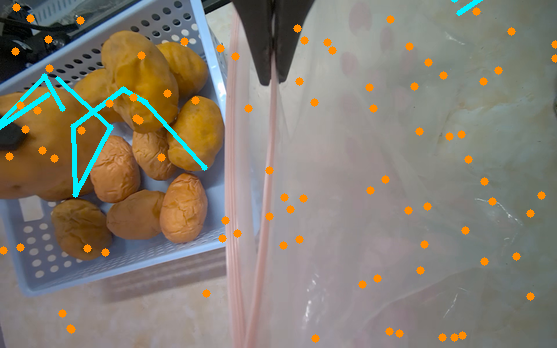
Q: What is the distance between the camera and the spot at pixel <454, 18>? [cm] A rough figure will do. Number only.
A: 22
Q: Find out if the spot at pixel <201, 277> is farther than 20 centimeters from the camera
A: yes
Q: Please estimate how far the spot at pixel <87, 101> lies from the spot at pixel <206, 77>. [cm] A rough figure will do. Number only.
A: 15
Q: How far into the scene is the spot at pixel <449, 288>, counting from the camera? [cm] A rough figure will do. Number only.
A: 23
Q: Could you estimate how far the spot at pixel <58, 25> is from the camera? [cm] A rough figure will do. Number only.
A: 32
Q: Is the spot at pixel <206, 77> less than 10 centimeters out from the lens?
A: no
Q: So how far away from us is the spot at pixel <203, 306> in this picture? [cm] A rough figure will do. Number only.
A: 30
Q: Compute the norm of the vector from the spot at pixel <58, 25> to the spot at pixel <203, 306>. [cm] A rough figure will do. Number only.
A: 48
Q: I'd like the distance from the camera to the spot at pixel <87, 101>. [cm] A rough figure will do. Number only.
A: 25
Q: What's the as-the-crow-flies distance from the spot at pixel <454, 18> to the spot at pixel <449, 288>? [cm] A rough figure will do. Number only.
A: 29
